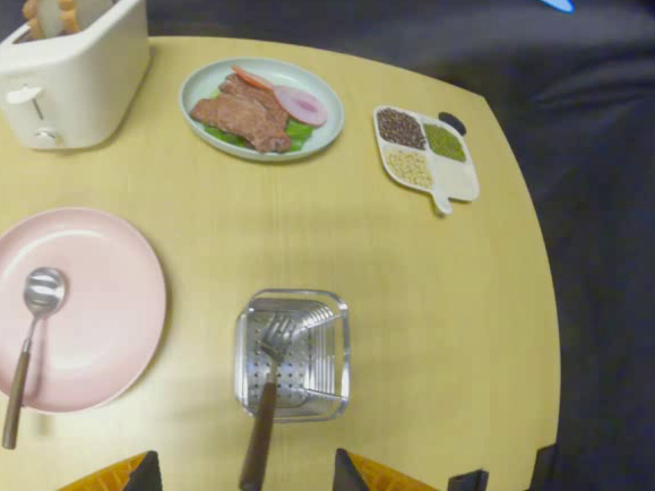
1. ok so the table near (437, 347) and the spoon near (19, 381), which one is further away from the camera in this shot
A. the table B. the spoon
A. the table
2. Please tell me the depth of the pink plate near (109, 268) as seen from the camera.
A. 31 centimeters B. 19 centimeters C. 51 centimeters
A. 31 centimeters
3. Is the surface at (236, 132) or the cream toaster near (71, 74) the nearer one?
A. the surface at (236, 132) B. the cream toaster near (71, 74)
B. the cream toaster near (71, 74)
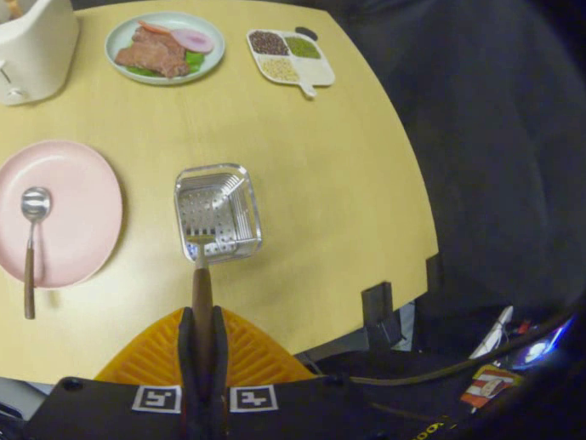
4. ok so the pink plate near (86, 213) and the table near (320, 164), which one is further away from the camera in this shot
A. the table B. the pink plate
A. the table
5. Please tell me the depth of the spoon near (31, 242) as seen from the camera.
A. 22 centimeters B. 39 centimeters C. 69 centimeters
A. 22 centimeters
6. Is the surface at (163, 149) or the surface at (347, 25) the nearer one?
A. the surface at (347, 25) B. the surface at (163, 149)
B. the surface at (163, 149)
